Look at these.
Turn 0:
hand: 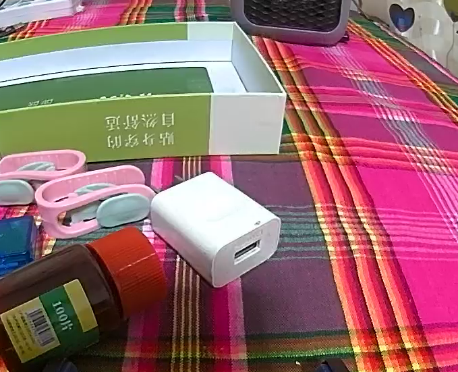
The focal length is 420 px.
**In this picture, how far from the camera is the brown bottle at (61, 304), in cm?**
10.3cm.

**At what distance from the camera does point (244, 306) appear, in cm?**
13.9cm.

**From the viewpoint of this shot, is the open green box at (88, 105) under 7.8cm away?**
Nope.

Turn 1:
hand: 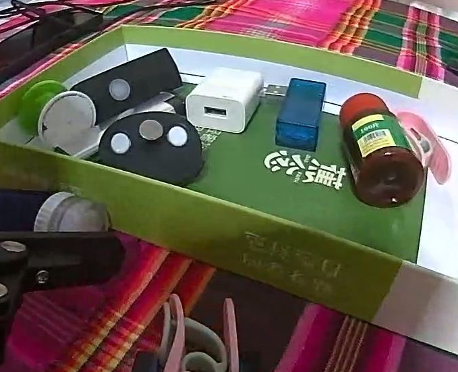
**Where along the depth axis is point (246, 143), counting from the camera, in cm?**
21.5cm.

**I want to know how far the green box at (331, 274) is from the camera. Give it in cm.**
12.8cm.

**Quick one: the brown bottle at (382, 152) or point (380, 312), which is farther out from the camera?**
The brown bottle at (382, 152).

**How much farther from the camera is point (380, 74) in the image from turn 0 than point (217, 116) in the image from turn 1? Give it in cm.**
13.0cm.

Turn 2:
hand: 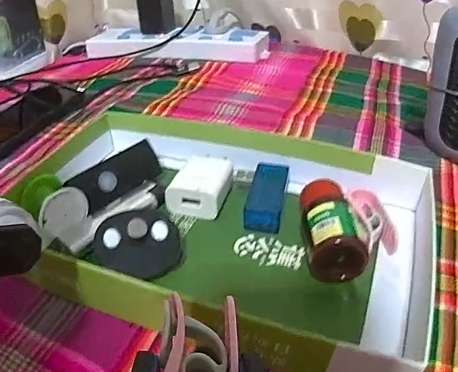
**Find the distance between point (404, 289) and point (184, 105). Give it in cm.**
26.5cm.

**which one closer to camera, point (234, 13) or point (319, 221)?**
Point (319, 221).

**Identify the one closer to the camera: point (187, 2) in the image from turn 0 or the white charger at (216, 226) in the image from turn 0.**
The white charger at (216, 226) in the image from turn 0.

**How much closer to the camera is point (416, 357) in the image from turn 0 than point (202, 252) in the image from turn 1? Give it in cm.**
2.8cm.

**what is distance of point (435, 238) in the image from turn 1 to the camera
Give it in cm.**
16.6cm.

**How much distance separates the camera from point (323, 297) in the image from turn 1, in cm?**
13.7cm.

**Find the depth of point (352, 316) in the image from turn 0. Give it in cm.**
13.7cm.

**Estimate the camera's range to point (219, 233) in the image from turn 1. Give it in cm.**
14.0cm.

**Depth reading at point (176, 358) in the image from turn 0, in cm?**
12.0cm.

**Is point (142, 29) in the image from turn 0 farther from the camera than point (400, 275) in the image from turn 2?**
Yep.

